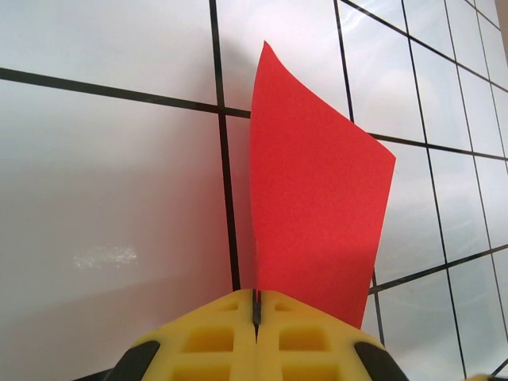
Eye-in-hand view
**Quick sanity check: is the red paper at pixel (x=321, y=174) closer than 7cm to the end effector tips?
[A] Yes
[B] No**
B

